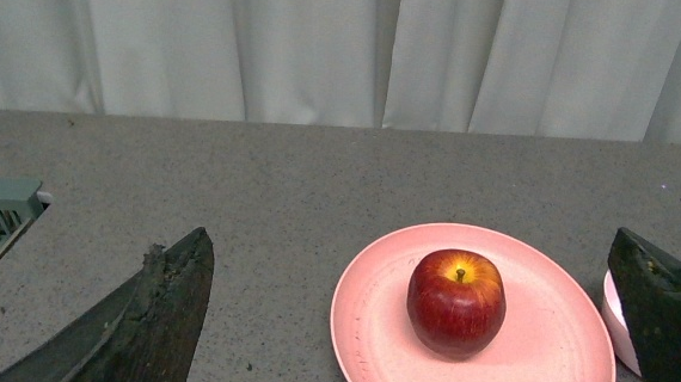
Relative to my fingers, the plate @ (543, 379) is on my right.
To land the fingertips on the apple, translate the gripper 5.8 cm to the right, 20.0 cm down and 17.0 cm forward.
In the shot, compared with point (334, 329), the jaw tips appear higher.
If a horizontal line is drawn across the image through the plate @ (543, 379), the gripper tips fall above it.
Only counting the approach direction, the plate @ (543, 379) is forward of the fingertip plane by 15.8 cm.
